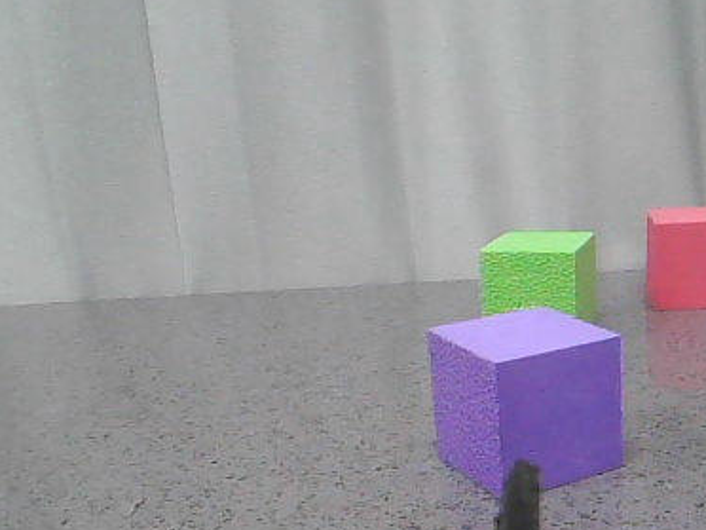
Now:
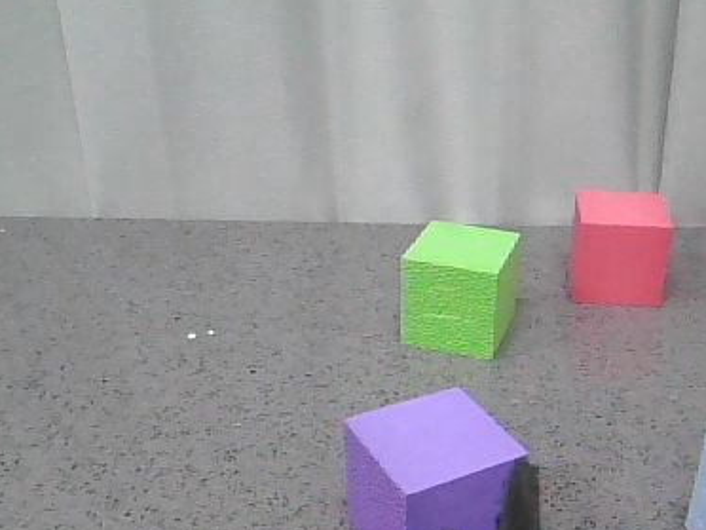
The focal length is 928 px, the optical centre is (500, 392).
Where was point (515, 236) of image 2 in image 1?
[589, 235]
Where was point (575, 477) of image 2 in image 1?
[675, 415]
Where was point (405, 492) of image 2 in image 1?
[495, 363]
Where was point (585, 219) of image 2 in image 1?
[658, 221]
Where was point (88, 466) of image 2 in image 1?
[176, 435]
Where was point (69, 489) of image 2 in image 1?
[157, 450]
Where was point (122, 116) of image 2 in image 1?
[214, 193]
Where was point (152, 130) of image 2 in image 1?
[242, 204]
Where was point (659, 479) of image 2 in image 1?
out of view
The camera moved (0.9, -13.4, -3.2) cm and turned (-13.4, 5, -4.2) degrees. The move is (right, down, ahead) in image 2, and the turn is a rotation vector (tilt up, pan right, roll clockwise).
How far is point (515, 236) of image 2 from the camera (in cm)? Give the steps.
Match in image 1: (589, 235)
Lens distortion: small
Without the rotation = (589, 235) rotated by (13.4, -5, 4.2) degrees = (531, 4)
Disparity in y = 4 − 236 = -232 px
Pixels from centre = 4 − 392 = -388 px
Depth = (focal length × move down − pixels from centre × move ahead) ÷ disparity = (928 × (-13.4) − (-388) × (-3.2)) ÷ (-232) = (-12435.2 − 1241.6) ÷ (-232) = -13676.8 ÷ (-232) = 59.0 cm
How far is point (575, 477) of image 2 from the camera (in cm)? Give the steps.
Match in image 1: (675, 415)
Lens distortion: small
Without the rotation = (675, 415) rotated by (13.4, -5, 4.2) degrees = (601, 206)
Disparity in y = 206 − 477 = -271 px
Pixels from centre = 206 − 392 = -186 px
Depth = (focal length × move down − pixels from centre × move ahead) ÷ disparity = (928 × (-13.4) − (-186) × (-3.2)) ÷ (-271) = (-12435.2 − 595.2) ÷ (-271) = -13030.4 ÷ (-271) = 48.1 cm
